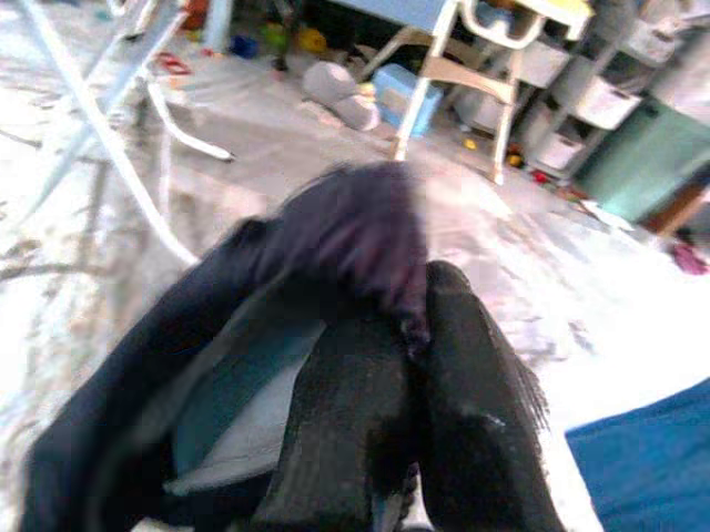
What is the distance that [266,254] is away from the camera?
8.4 cm

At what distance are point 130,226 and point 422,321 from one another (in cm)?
111.4

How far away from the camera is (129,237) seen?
102.1 cm

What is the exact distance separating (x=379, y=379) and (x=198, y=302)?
5.4 cm

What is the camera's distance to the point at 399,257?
0.230 ft

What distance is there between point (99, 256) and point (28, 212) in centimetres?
17.7

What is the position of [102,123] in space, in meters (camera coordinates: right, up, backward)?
(-0.400, 0.217, -0.711)

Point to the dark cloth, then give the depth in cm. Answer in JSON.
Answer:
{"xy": [355, 222], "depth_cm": 7.3}

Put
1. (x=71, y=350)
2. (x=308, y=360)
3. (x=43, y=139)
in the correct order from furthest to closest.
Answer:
(x=43, y=139)
(x=71, y=350)
(x=308, y=360)

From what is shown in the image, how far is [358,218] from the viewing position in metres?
0.073

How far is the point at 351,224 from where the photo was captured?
7.2cm

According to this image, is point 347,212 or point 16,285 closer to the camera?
point 347,212

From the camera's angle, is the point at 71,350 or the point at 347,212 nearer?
the point at 347,212

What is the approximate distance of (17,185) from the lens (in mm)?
999

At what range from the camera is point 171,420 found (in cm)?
10.2

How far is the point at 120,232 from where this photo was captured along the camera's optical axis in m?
1.021

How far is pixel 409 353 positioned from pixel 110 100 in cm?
81.6

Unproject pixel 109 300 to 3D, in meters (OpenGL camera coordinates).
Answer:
(-0.492, -0.081, -0.901)
